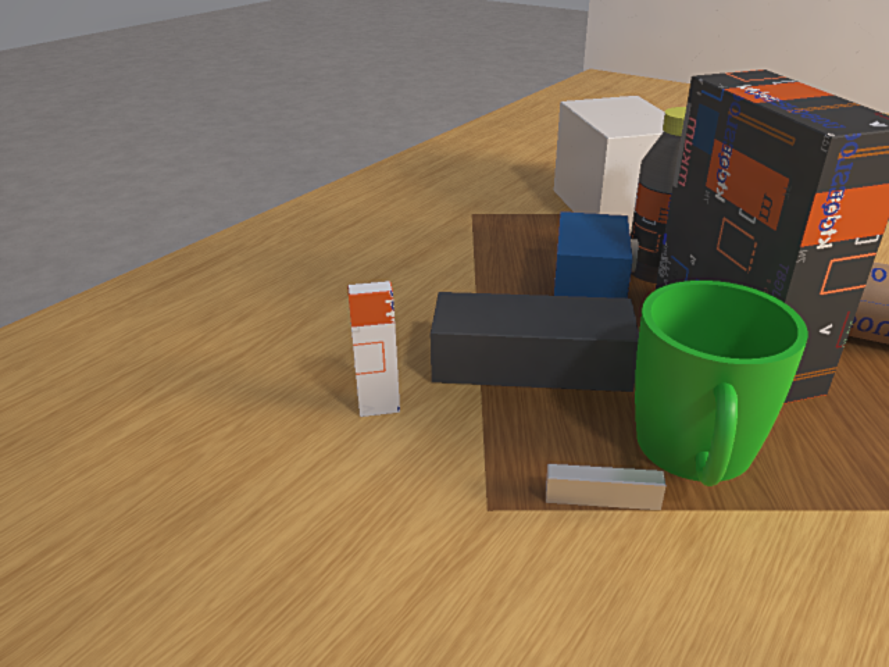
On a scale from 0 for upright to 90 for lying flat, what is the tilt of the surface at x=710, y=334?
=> 4 deg
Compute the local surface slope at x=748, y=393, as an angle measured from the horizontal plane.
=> 88 deg
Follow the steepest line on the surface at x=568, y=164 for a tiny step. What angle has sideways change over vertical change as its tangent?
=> 0 deg
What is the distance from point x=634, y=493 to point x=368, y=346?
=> 171 millimetres
